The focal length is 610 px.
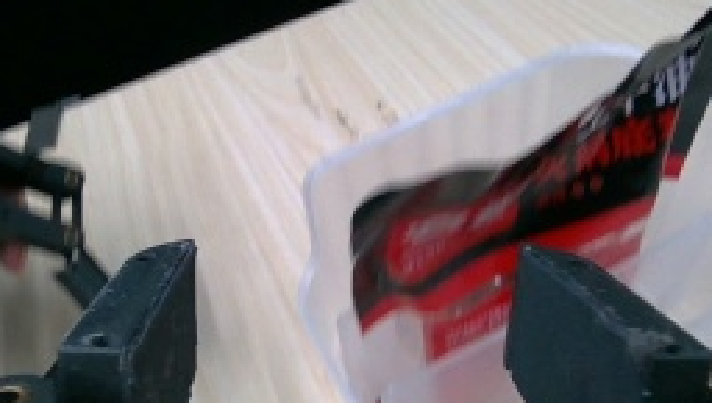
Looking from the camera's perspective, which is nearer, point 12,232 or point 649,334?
point 649,334

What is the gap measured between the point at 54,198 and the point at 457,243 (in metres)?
0.147

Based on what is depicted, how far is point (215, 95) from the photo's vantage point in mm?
391

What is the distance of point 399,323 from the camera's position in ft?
0.572

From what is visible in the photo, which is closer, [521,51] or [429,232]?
[429,232]

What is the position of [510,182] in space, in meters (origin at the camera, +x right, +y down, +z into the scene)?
(0.038, -0.005, 0.155)

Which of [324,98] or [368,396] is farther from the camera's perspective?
[324,98]

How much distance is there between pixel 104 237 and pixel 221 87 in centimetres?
13.2

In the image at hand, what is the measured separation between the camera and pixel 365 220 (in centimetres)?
13.6

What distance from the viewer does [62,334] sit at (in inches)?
10.84

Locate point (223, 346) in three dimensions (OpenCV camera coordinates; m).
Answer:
(-0.059, 0.065, 0.263)

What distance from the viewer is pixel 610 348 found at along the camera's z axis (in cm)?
7.6

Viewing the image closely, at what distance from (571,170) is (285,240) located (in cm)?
16.3

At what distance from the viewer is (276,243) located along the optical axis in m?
0.300

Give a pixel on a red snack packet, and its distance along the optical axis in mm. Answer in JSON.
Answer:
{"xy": [527, 226], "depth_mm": 173}

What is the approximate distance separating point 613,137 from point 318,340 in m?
0.108

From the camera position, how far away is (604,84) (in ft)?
0.740

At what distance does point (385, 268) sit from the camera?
0.504 feet

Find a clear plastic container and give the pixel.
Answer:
[332,184]
